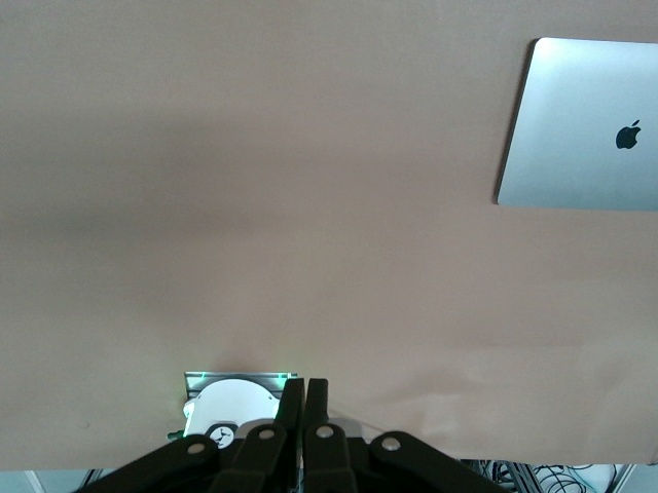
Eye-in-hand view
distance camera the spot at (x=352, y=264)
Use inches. 23.6 inches
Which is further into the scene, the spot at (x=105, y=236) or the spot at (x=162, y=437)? The spot at (x=162, y=437)
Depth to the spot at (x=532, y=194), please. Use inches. 21.8 inches
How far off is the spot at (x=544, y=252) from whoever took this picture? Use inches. 23.7 inches
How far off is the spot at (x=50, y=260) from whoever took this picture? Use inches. 22.7 inches
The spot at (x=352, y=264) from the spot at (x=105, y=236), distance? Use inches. 14.1 inches
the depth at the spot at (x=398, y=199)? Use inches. 21.9 inches
